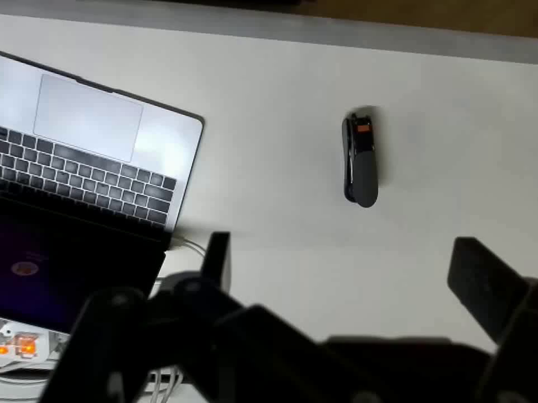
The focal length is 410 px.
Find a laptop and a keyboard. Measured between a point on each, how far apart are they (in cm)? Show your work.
Laptop: pixel (53, 233), depth ≈ 58.6 cm
Keyboard: pixel (26, 164), depth ≈ 58.3 cm
Gap in the image plane ≈ 10.5 cm
Depth gap = 58.6 - 58.3 = 0.3 cm
Total distance = √(gap in the image plane² + depth gap²) = √(10.5² + 0.3²) = 10.5 cm
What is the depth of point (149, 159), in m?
0.589
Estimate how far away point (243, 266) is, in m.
0.659
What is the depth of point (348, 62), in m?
0.568
